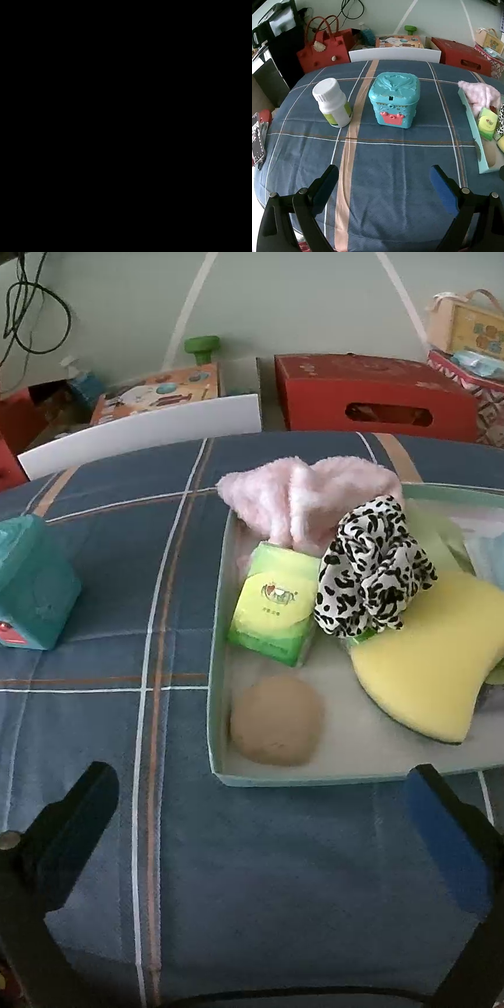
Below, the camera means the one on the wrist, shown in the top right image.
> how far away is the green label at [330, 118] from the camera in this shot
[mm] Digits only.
225
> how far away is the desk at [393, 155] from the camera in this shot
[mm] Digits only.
202
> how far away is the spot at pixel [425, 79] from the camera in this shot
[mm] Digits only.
318
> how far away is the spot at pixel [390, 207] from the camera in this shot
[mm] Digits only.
151
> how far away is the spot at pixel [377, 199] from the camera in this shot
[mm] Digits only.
161
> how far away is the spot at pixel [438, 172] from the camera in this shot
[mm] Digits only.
85
